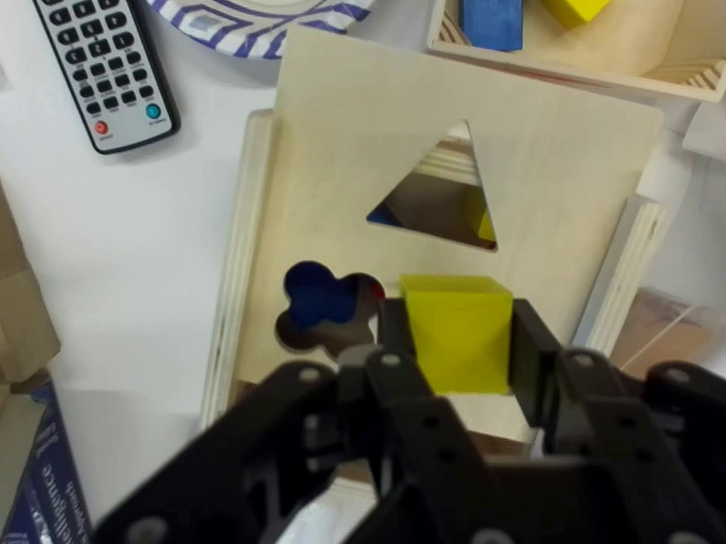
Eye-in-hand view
Q1. Work out whether the point at (412, 386) or the point at (12, 184) is the more distant one.
A1. The point at (12, 184).

Q2. Could you estimate how much farther the point at (159, 438) is from the camera than the point at (236, 335)? I need it in mm.
A2. Approx. 180 mm.

Q3. Is the separation between the point at (179, 248) and the camera under 200 mm?
A3. No.

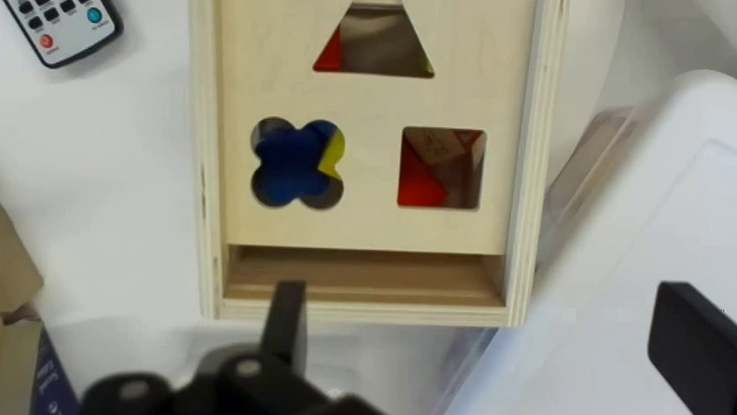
Q4. Is the separation between the point at (699, 104) and the camera under 500 mm?
A4. Yes.

